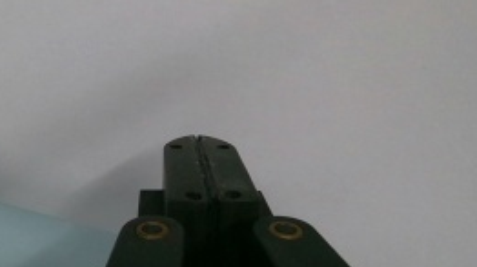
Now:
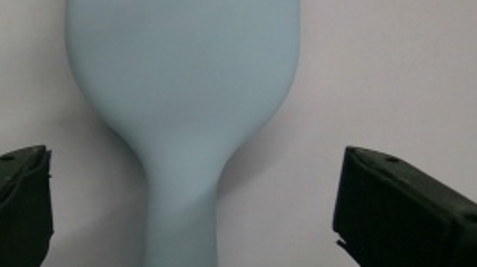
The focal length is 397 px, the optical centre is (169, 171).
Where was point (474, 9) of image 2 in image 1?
[264, 74]
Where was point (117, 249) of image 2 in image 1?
out of view
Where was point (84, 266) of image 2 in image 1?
out of view
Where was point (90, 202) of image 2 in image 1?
out of view
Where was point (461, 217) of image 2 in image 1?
on the gripper
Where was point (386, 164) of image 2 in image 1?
on the gripper
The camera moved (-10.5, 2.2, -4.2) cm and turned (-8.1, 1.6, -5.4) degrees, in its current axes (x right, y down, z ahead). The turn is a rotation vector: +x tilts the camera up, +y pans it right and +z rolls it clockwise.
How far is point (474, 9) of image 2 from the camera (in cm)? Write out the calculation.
Same point in image 1: (264, 74)
Lens distortion: small
With the camera's turn undone = (264, 74) rotated by (8.1, -1.6, 5.4) degrees = (268, 22)
Shift in x = 268 - 474 = -206 px
Pixels from centre = 268 - 169 = 99 px
Depth = (focal length * move right - pixels from centre * move ahead) / shift = (397 * (-10.5) - 99 * (-4.2)) / (-206) = (-4168.5 - (-415.8)) / (-206) = -3752.7 / (-206) = 18.2 cm
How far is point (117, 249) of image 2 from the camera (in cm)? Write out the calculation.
Same point in image 1: out of view, so can't triangulate
Depth by eye ~ 13.6 cm
